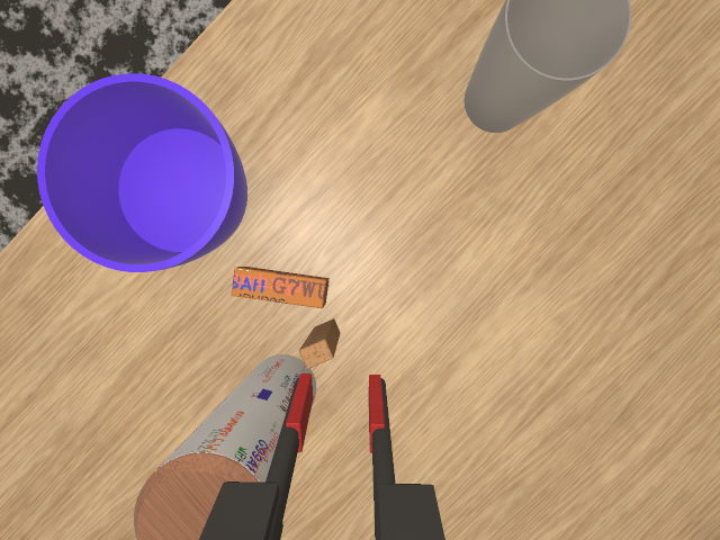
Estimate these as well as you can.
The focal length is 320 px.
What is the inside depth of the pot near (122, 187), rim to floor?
Around 0.047 meters.
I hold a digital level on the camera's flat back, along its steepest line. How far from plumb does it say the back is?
Around 88 degrees.
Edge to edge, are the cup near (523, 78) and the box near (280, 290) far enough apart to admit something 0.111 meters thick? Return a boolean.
True
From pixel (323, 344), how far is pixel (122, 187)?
Around 0.200 meters.
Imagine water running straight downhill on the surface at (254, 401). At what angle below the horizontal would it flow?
Around 90 degrees.
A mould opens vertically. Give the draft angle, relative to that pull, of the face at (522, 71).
Around 1 degree.
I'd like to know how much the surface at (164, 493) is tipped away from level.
Around 0 degrees.
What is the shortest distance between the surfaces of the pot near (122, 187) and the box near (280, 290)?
Around 0.018 meters.
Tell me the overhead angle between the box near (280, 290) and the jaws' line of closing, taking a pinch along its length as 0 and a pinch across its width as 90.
Around 8 degrees.
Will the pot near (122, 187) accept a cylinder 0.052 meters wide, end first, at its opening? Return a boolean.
True
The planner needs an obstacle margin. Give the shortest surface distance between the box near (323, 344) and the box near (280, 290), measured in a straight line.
Around 0.013 meters.
